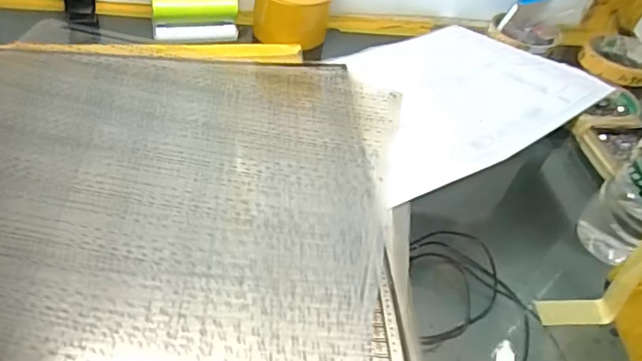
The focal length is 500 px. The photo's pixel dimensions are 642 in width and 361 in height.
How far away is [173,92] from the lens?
0.505 meters

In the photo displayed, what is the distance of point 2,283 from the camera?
12.03 inches

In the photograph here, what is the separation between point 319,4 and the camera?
60.1cm

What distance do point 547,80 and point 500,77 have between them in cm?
4.7

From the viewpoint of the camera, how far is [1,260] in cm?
31.7

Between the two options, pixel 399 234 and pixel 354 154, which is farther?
pixel 354 154

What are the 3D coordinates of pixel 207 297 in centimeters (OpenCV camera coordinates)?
(-8.0, 8.1, 33.6)

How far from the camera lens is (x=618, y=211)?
41.5 cm

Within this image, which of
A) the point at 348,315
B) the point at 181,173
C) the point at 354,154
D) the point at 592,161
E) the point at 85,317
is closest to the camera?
the point at 85,317

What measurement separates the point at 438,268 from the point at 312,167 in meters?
0.242

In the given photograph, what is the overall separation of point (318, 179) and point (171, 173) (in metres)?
0.122

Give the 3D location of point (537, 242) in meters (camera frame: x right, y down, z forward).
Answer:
(0.372, 0.111, 0.942)

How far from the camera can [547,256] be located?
3.022 ft

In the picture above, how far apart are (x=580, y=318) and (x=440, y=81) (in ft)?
1.008

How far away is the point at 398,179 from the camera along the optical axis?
0.469 meters

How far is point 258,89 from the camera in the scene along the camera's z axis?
20.77 inches

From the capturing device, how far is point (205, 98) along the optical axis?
1.648ft

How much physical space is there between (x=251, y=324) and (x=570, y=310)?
23.1 centimetres

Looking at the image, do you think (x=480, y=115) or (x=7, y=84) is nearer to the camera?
(x=7, y=84)

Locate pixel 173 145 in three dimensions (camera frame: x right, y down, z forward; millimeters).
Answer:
(-134, -32, 440)

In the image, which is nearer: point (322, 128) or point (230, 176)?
point (230, 176)

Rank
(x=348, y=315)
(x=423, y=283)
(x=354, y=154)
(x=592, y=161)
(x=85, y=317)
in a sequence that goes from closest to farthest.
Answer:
(x=85, y=317) → (x=348, y=315) → (x=354, y=154) → (x=592, y=161) → (x=423, y=283)

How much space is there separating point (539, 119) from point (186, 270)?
1.291ft
